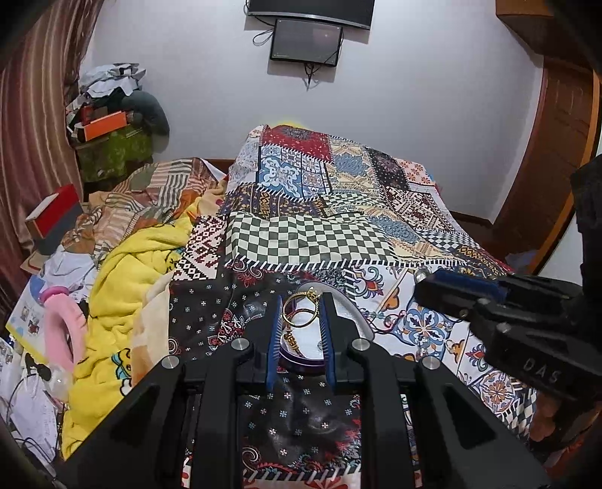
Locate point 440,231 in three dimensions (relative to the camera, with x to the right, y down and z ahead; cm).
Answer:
(40.4, -3.1, 58.9)

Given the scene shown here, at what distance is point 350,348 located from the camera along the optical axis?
7.5 centimetres

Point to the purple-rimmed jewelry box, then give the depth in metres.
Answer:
(301,363), 0.195 metres

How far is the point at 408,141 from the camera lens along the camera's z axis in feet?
4.71

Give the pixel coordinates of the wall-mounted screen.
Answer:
[307, 42]

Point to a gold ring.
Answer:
(300, 310)

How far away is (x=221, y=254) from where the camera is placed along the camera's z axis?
31.3 centimetres

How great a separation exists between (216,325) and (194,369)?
190mm

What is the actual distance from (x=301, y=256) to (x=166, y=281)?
194mm

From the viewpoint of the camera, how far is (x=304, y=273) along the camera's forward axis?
30.9 centimetres

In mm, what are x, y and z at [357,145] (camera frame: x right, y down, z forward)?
(209, -368, 806)

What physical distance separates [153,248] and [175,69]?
1449 millimetres

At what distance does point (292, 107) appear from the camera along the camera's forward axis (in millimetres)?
1301

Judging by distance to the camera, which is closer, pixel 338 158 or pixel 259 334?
pixel 259 334

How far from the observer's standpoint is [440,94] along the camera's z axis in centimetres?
117.0

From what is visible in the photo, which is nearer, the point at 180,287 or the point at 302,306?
the point at 302,306

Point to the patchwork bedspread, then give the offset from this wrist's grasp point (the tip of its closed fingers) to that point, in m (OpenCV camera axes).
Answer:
(331, 211), offset (0.066, -0.105, 0.378)

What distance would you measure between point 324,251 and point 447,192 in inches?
74.71

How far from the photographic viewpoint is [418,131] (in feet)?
4.51

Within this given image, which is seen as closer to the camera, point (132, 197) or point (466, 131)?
point (132, 197)

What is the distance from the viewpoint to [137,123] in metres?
1.05
